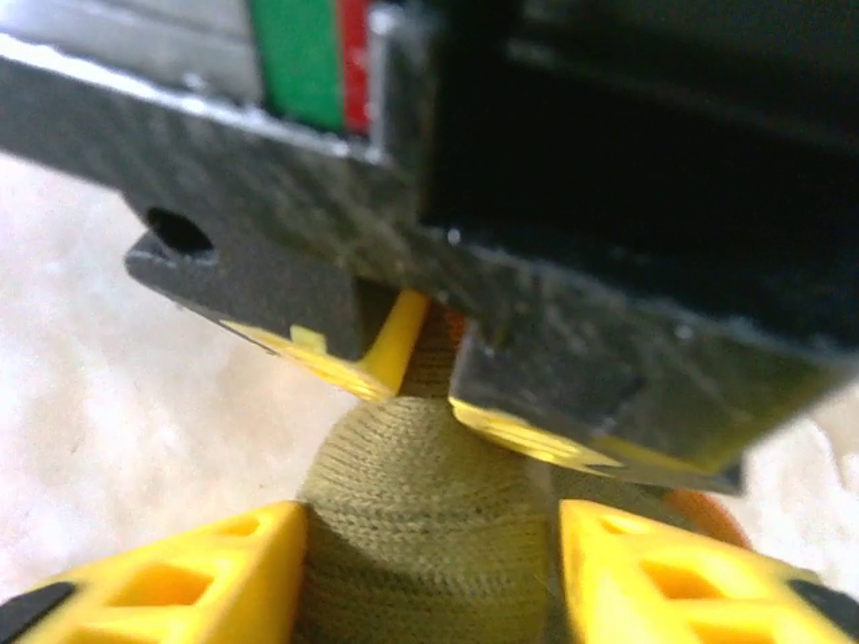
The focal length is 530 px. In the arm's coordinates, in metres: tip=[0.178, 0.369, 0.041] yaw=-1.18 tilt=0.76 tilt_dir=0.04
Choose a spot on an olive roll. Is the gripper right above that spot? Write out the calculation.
Olive roll: pixel (430, 497)
Going straight down, the gripper lands at: (433, 527)
Error right in the image ≈ -0.003 m
Error up in the image ≈ 0.006 m
Image right, in the arm's axes = (cos(yaw), sin(yaw)) = (cos(-1.18), sin(-1.18)) = (0.381, -0.925)
Image up, in the arm's axes = (-sin(yaw), cos(yaw)) = (0.925, 0.381)
Move = error right · image right + error up · image up = -0.003 · (0.381, -0.925) + 0.006 · (0.925, 0.381) = (0.004, 0.005) m
Target = tip + move = (0.178, 0.369) + (0.004, 0.005) = (0.182, 0.374) m
Length of the move = √(0.004² + 0.005²) = 0.006 m
Lined up (within 0.02 m)? 0.006 < 0.02, so yes
